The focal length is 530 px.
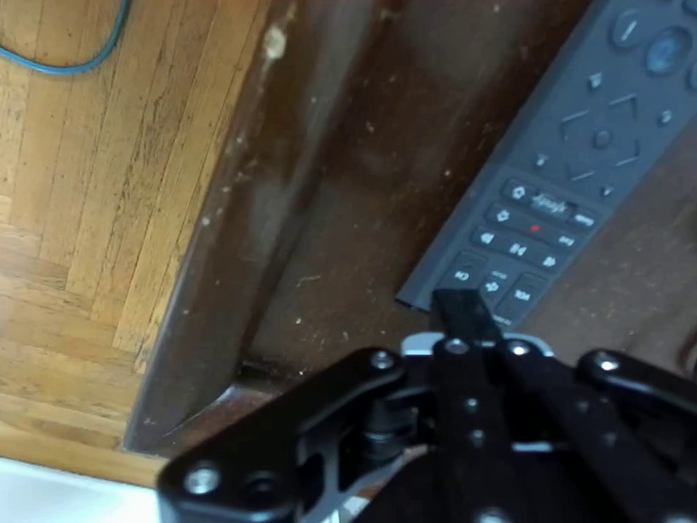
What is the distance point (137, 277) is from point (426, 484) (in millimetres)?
977

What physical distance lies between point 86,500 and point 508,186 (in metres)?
1.383

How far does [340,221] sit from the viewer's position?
187 mm

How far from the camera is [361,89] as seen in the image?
152 millimetres

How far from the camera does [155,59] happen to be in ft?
2.535

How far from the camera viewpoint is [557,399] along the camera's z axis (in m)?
0.099

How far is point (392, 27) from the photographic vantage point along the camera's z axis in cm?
14.7

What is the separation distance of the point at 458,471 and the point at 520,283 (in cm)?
11.7

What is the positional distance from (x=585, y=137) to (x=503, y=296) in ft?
0.200

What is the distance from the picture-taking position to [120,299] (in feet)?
3.290

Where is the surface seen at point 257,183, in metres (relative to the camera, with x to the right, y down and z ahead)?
(-0.025, -0.022, 0.150)

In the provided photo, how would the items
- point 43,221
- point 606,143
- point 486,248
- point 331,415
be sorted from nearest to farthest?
point 331,415
point 606,143
point 486,248
point 43,221

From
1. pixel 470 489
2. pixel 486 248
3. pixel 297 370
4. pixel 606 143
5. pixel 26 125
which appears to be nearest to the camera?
pixel 470 489

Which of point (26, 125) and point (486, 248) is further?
point (26, 125)

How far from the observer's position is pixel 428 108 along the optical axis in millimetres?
168

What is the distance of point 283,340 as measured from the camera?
215 mm

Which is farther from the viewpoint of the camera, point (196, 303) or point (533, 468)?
point (196, 303)

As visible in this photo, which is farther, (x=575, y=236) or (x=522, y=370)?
(x=575, y=236)

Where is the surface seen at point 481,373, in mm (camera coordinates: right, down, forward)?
(28, 24, 114)

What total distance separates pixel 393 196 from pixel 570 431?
109 mm

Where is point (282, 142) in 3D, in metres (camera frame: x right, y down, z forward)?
(-0.018, -0.033, 0.145)

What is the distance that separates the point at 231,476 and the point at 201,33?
78.4cm

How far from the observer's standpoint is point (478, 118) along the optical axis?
0.171 metres
